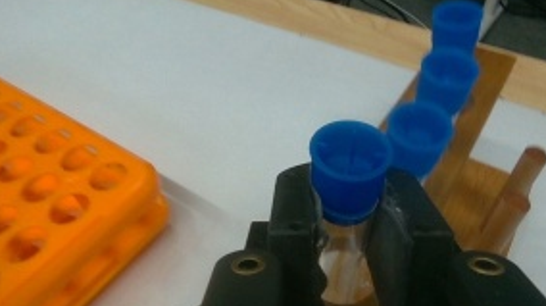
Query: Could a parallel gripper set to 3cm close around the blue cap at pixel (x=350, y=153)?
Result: yes
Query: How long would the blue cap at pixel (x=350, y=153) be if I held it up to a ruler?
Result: around 1.9cm
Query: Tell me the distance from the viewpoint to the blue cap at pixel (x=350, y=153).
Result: around 7.6cm
